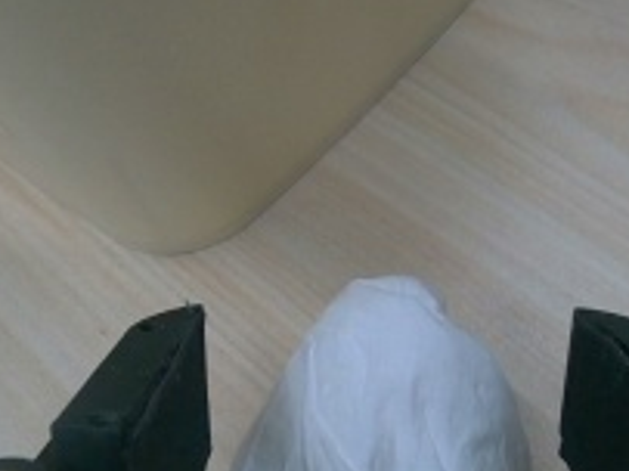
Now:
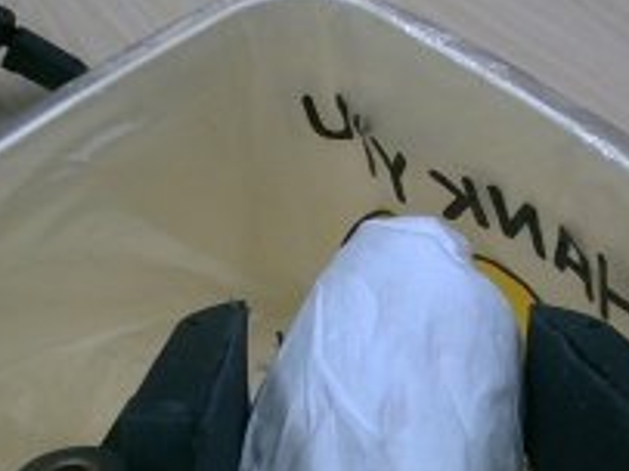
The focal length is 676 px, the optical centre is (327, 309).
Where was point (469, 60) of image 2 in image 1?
out of view
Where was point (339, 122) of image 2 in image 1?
out of view
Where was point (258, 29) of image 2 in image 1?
out of view
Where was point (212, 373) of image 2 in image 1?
on the gripper
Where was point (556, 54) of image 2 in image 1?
out of view
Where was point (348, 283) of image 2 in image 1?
moved
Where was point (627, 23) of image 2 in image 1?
out of view
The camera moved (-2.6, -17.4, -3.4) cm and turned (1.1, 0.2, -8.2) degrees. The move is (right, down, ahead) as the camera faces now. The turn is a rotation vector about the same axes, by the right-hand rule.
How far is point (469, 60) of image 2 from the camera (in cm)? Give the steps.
In image 1: out of view, so can't triangulate
Depth ≈ 14.3 cm
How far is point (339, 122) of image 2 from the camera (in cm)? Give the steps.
In image 1: out of view, so can't triangulate
Depth ≈ 18.2 cm
